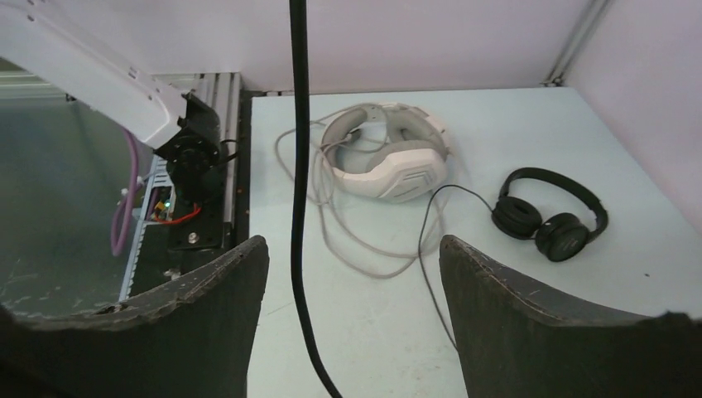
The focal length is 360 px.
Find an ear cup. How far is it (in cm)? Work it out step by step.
Location: (515, 215)
Opposite edges: (496, 205), (536, 230)
Apparent size = √((536 − 496)² + (230 − 205)²) = 47 px
Real size ≈ 6.4 cm
Depth = focal length × real size / apparent size = 360 × 6.4 / 47 = 49.0 cm
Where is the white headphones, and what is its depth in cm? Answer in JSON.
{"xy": [406, 169], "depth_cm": 49.1}
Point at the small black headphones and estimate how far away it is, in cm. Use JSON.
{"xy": [564, 235], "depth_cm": 47.8}
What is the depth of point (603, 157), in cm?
66.1
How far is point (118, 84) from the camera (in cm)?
35.8
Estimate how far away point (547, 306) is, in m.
0.07
